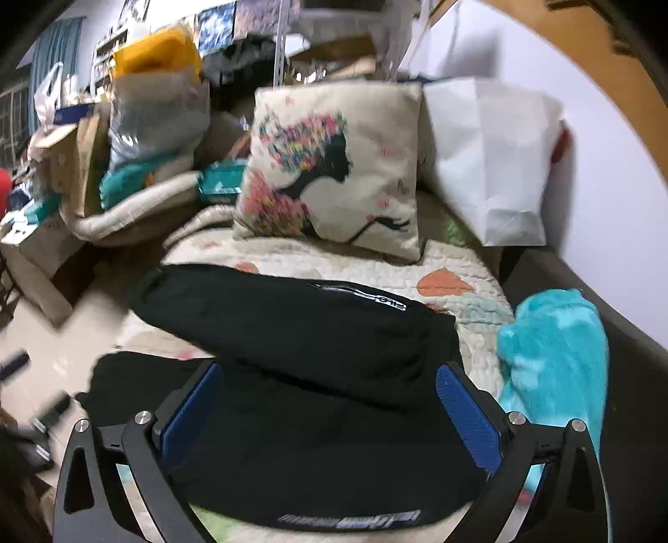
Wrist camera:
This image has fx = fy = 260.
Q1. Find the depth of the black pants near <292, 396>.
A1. Looks like 10.9in.

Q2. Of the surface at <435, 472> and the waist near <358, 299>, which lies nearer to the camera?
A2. The surface at <435, 472> is closer to the camera.

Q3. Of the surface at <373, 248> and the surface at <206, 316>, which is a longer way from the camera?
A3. Looks like the surface at <373, 248>.

